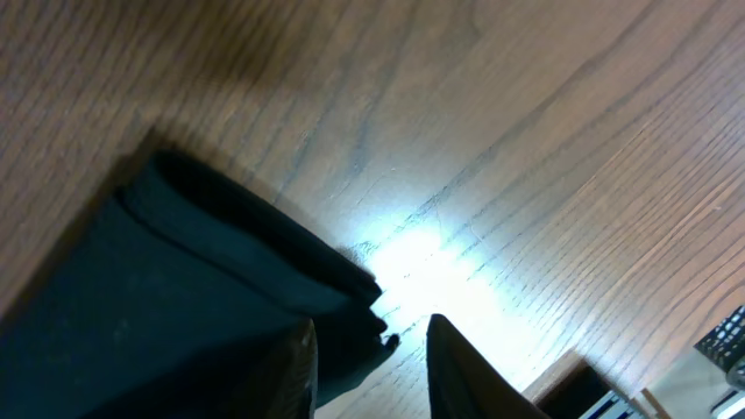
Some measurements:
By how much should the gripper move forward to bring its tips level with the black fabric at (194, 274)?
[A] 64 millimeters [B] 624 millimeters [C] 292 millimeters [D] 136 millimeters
[A] 64 millimeters
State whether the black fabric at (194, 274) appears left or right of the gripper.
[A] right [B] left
[B] left
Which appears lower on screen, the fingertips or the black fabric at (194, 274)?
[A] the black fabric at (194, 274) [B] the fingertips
[B] the fingertips
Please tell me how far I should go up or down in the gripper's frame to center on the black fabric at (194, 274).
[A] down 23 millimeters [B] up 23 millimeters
[A] down 23 millimeters
